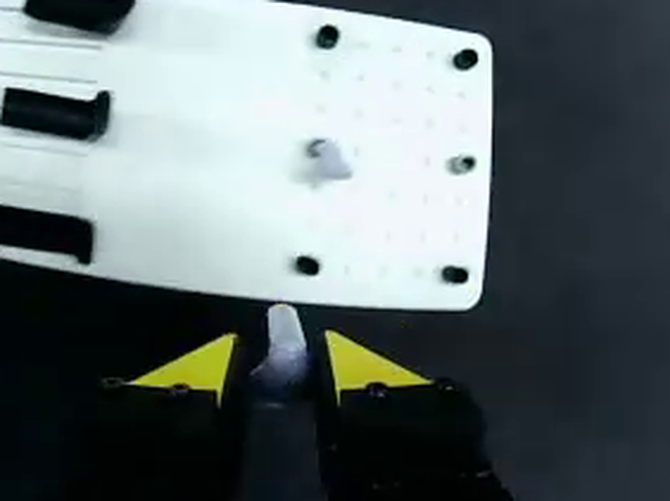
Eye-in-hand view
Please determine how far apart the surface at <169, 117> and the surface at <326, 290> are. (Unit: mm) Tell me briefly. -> The straight-line distance between the surface at <169, 117> and the surface at <326, 290> is 120 mm.
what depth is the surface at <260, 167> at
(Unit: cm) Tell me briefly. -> From the lens, the surface at <260, 167> is about 25 cm away.
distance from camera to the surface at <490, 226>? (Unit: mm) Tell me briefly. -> Seen from the camera, the surface at <490, 226> lies at a depth of 282 mm.
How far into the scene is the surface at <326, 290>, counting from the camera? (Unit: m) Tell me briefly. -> Looking through the camera, the surface at <326, 290> is about 0.26 m away.
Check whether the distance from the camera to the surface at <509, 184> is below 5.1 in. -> no
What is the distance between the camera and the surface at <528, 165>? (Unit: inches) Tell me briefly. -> From where the picture was taken, the surface at <528, 165> is about 11 in away.
